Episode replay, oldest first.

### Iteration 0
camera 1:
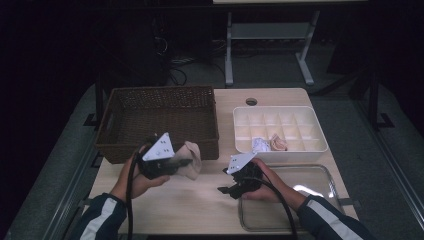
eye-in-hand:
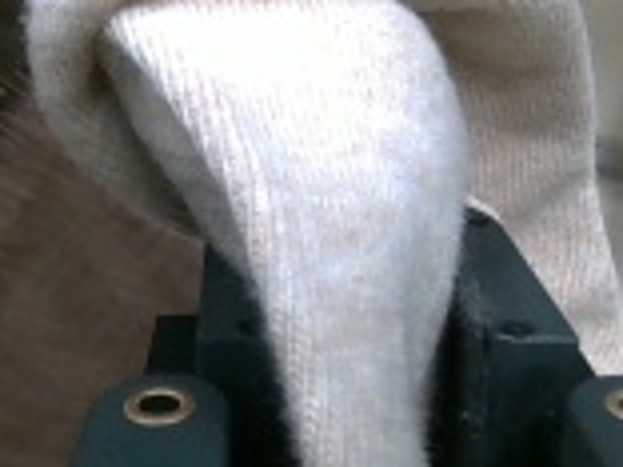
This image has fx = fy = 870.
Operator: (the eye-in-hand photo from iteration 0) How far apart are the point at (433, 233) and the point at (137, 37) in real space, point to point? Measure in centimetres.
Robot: 3.4 cm

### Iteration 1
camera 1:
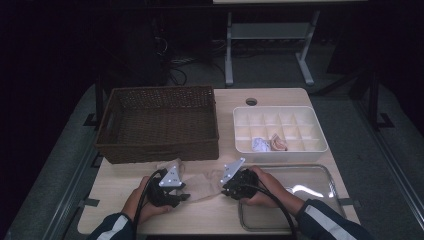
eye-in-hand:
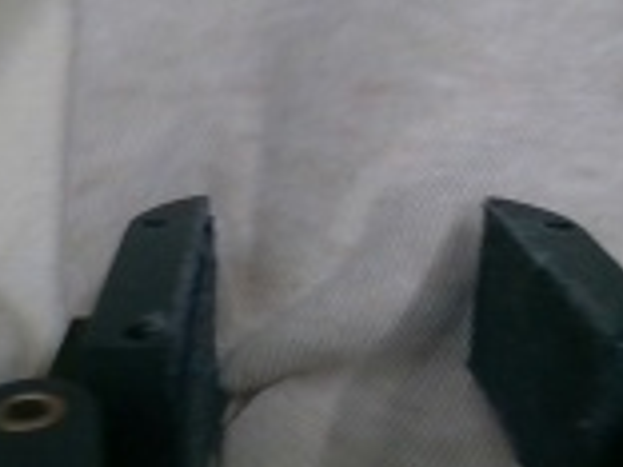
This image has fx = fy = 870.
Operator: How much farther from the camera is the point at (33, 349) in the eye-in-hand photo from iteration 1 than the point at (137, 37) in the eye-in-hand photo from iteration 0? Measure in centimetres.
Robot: 3.8 cm

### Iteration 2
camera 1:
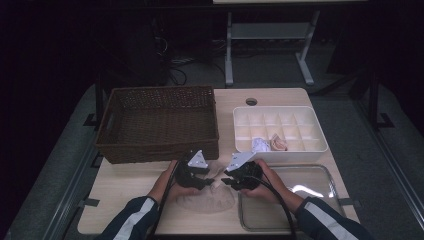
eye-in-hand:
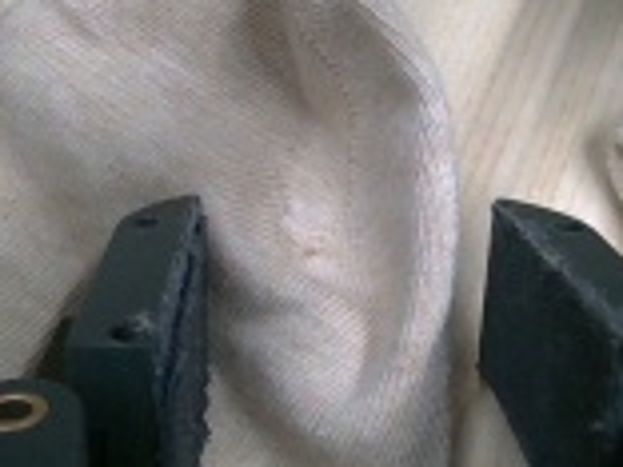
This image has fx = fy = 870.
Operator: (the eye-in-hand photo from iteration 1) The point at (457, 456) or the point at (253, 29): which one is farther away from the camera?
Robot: the point at (253, 29)
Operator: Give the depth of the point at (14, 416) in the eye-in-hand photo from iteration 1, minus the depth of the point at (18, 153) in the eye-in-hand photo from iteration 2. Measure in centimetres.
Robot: -4.4 cm
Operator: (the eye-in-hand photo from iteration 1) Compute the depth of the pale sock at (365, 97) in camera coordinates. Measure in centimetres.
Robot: 11.1 cm
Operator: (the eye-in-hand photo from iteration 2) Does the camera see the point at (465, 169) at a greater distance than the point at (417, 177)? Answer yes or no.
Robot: yes
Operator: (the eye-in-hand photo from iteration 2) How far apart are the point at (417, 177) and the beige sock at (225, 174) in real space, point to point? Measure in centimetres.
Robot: 2.5 cm
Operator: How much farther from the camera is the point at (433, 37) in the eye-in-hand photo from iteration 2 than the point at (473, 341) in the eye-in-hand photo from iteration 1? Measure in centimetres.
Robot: 3.4 cm
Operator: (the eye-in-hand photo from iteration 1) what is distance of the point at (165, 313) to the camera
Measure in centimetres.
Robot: 7.4 cm
